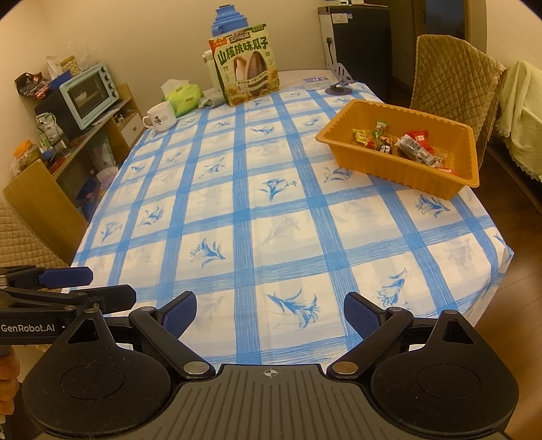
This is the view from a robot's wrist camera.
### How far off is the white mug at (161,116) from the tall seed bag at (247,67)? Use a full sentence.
The distance separating the tall seed bag at (247,67) and the white mug at (161,116) is roughly 0.313 meters.

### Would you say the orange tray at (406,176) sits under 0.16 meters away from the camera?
no

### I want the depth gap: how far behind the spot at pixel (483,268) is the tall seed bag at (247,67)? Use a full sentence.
The tall seed bag at (247,67) sits deeper in the scene than the spot at pixel (483,268), by 0.407 meters.

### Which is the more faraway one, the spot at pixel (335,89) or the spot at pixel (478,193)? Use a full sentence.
Checking the spot at pixel (335,89) against the spot at pixel (478,193), the farther from the camera turns out to be the spot at pixel (478,193).

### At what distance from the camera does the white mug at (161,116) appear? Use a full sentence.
From the lens, the white mug at (161,116) is about 0.694 meters away.

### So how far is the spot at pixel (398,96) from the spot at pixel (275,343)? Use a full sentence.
The 3D distance between the spot at pixel (398,96) and the spot at pixel (275,343) comes to 2.935 meters.

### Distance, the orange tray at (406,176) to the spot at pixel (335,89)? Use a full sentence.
The orange tray at (406,176) and the spot at pixel (335,89) sit about 0.503 meters from each other.

